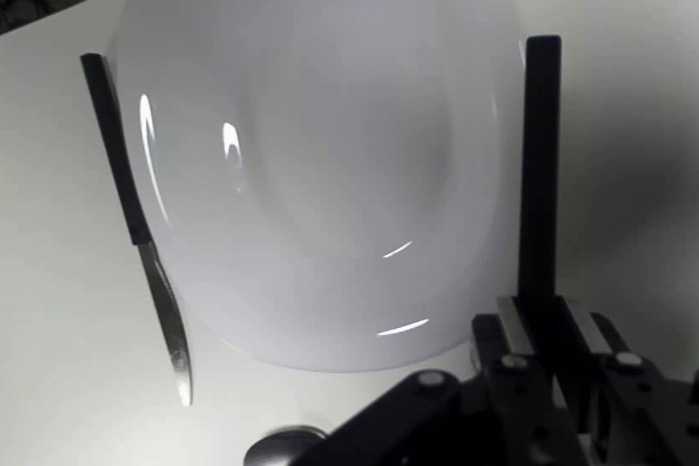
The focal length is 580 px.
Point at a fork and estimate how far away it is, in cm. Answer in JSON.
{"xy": [540, 170], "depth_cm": 16.3}
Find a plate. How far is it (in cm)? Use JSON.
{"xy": [335, 162], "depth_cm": 28.8}
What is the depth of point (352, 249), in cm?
29.5
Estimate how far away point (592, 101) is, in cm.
23.4
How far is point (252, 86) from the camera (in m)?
0.296
